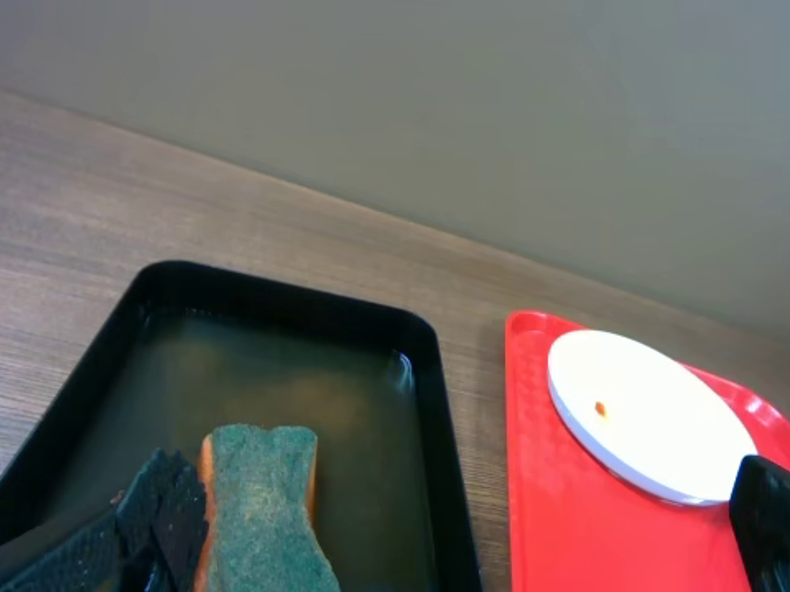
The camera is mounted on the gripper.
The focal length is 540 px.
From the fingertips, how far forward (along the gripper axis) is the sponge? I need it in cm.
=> 7.4 centimetres
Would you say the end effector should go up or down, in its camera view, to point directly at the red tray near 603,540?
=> down
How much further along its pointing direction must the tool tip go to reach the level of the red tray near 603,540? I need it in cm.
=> 15.4 centimetres
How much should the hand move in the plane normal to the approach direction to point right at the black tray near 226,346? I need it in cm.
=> 15.1 centimetres left, 10.3 centimetres down
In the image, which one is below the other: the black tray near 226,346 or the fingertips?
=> the fingertips
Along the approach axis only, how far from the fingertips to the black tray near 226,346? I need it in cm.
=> 21.6 centimetres
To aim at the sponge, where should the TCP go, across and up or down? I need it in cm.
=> 8.1 centimetres left, 11.3 centimetres down
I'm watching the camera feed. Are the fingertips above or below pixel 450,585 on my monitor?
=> above
